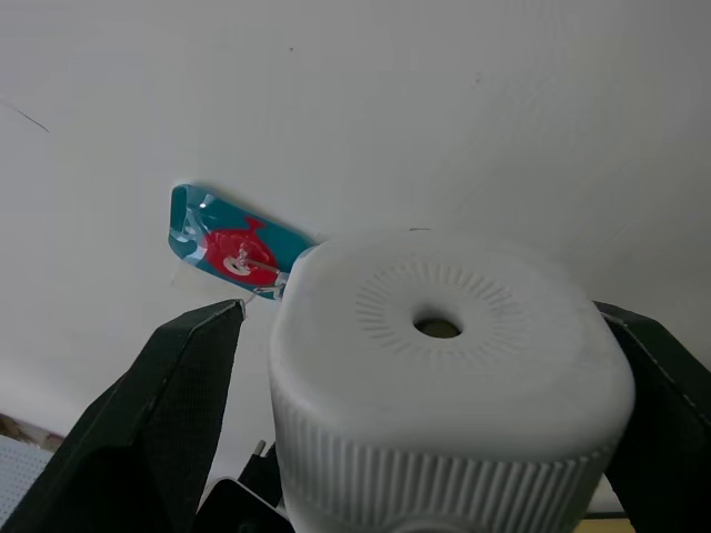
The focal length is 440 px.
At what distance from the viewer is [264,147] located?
166mm

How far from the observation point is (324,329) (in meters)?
0.070

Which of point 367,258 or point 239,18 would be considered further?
point 239,18

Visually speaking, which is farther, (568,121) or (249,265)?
(249,265)

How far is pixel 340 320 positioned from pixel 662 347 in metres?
0.053

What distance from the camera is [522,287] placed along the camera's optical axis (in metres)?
0.080

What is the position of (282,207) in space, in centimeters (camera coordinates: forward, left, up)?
(19.0, 3.1, 2.5)

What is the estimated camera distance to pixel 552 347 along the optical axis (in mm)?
68

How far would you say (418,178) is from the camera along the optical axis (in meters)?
0.157

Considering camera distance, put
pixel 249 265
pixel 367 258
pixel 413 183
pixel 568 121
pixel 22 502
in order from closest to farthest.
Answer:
1. pixel 22 502
2. pixel 367 258
3. pixel 568 121
4. pixel 413 183
5. pixel 249 265

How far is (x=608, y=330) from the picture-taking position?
0.073 meters

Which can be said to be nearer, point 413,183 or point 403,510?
point 403,510

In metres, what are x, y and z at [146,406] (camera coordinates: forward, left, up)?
(0.060, 0.029, -0.020)

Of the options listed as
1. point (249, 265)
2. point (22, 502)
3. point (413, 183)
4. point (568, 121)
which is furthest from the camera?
point (249, 265)

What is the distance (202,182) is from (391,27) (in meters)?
0.108

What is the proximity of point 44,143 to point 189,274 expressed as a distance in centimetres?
9.2

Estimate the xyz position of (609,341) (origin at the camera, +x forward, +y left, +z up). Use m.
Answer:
(0.070, -0.042, -0.013)

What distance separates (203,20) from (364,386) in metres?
0.130

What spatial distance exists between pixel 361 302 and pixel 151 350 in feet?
0.116

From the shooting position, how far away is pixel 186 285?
0.832 feet

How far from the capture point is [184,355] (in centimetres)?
7.0

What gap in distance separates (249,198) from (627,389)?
0.161 meters

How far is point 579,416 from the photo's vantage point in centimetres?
6.0
